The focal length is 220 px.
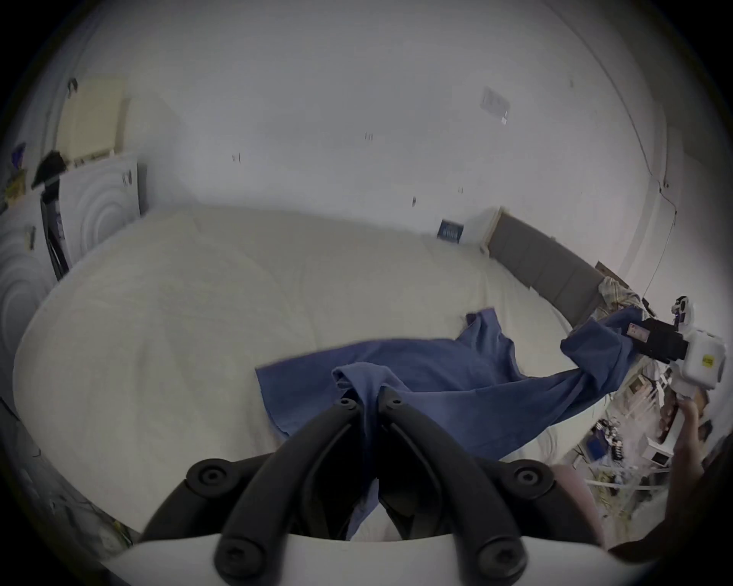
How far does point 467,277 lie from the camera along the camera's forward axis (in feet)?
2.698

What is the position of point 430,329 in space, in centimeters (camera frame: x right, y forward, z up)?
(15.0, 50.2, -8.4)

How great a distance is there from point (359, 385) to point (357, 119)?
1.171 meters

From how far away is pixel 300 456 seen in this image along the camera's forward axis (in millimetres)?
54

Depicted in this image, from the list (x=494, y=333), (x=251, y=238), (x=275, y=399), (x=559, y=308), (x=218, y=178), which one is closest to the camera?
(x=275, y=399)

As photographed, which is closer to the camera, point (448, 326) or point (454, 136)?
point (448, 326)

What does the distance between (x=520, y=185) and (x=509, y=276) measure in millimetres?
751

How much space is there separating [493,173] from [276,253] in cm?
134.4

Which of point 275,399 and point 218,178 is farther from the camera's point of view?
point 218,178

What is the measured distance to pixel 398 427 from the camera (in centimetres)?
7.2

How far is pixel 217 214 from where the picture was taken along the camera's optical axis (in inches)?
29.81

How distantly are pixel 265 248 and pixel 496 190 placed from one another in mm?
1396

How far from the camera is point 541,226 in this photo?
138.2cm

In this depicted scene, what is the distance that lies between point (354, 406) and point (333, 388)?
9.94 inches

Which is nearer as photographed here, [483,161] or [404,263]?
[404,263]

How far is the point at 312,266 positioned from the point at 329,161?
68.6cm

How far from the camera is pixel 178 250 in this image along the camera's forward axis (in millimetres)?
476

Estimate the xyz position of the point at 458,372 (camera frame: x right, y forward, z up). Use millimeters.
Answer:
(190, 408, -163)

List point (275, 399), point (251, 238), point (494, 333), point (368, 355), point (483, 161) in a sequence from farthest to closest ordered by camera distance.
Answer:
point (483, 161)
point (251, 238)
point (494, 333)
point (368, 355)
point (275, 399)

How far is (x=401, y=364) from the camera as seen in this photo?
391 millimetres

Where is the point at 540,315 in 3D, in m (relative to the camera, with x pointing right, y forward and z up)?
(0.709, 0.706, -0.090)

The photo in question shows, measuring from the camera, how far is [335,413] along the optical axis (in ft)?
0.270

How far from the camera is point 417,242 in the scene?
1051 millimetres
